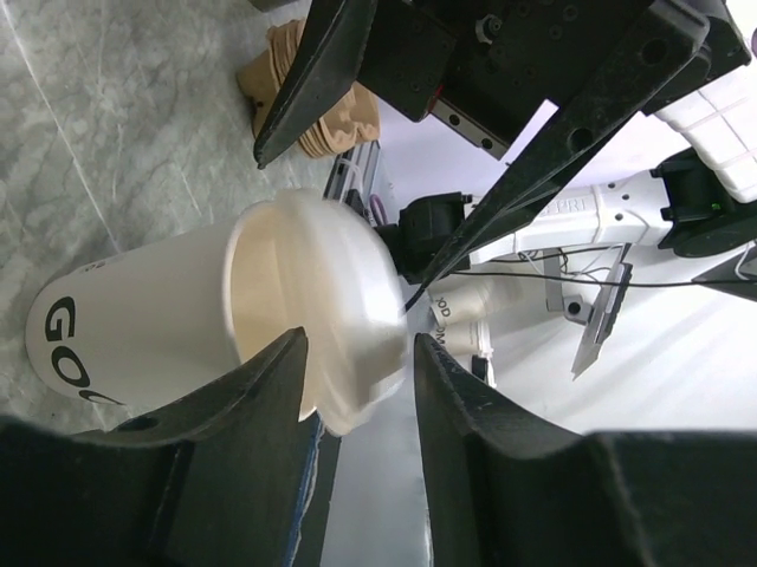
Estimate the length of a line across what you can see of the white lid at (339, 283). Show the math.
Real size ≈ 7.8 cm
Opposite edges: (323, 200), (367, 418)
Size in the image = √((367 - 323)² + (418 - 200)²) = 222 px
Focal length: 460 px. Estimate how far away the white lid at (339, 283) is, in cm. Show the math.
Depth = focal length · real size / size in the image = 460 · 7.8 / 222 = 16.2 cm
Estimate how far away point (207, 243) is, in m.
0.158
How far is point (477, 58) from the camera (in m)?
0.207
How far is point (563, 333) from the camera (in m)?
1.214
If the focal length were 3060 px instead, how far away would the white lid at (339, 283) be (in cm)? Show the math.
Depth = focal length · real size / size in the image = 3060 · 7.8 / 222 = 107.5 cm
